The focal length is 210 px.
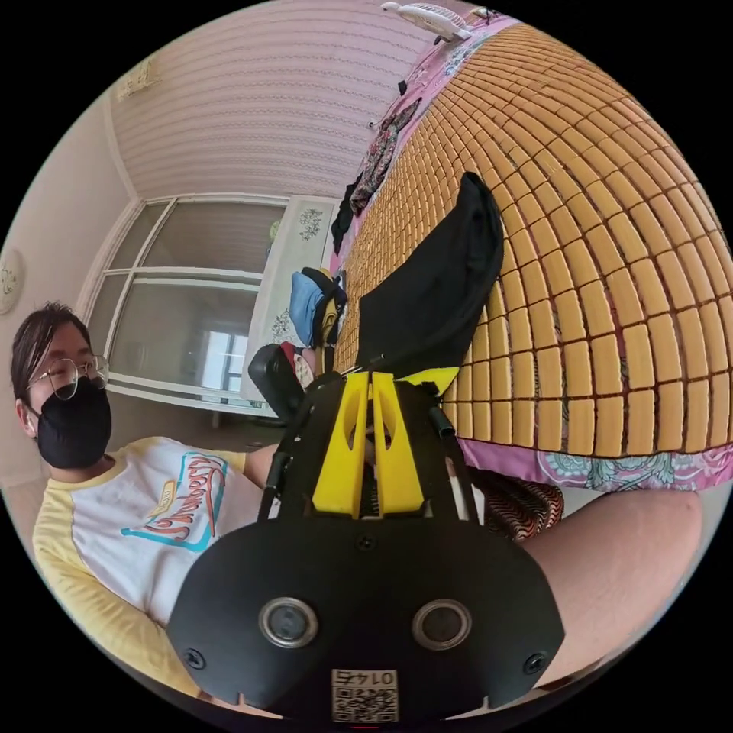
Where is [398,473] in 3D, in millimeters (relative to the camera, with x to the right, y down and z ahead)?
(11, 33, 66)

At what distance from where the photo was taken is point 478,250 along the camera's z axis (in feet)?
0.609

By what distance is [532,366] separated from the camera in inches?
5.24

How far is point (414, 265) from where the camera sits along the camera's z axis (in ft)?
1.045

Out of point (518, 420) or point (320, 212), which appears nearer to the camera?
point (518, 420)

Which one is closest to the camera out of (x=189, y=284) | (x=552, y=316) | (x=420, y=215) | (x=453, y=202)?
(x=552, y=316)

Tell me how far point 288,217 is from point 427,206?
1.664 m

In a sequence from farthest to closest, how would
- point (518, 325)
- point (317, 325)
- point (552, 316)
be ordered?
point (317, 325)
point (518, 325)
point (552, 316)

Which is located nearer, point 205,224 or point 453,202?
point 453,202

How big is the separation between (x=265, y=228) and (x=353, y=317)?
161.7 centimetres

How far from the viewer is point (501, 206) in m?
0.153

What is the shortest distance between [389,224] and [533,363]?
0.511 metres

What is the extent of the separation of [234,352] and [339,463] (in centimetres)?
159.7

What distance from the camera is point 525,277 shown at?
0.138m

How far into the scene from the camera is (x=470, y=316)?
0.613 ft

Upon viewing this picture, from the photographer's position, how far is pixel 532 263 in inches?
5.13

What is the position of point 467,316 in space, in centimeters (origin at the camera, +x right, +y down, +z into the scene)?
(9.8, -5.5, 18.8)

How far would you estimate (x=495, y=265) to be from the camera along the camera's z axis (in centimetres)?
16.4

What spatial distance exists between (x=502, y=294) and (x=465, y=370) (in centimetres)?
8.3

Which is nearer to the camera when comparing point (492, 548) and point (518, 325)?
point (492, 548)

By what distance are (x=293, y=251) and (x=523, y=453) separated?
1.727 metres

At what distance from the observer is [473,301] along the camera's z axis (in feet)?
0.608

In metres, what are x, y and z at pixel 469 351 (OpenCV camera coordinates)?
(0.104, -0.022, 0.201)
